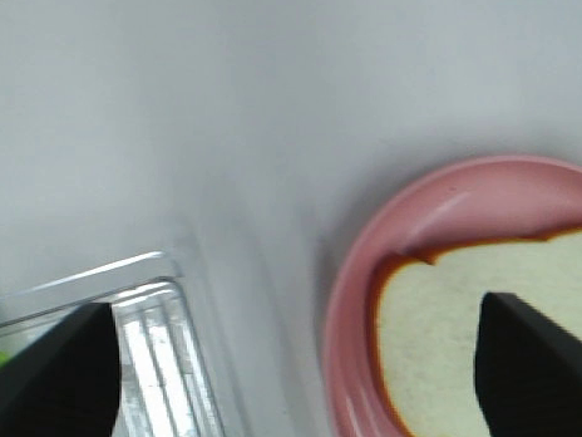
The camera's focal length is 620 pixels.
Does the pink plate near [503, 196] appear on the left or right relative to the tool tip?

Right.

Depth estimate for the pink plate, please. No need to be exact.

34cm.

